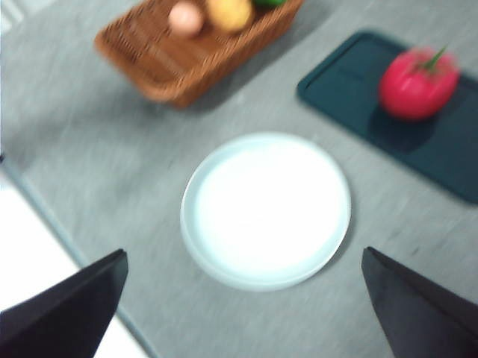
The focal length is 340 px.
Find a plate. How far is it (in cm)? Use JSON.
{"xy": [265, 210], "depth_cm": 38.5}
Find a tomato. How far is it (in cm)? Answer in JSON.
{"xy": [417, 84], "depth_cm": 36.1}
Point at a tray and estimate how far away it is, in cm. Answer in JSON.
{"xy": [448, 148], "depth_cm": 38.5}
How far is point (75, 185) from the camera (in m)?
0.45
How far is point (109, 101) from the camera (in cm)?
51.5
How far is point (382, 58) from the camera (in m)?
0.47
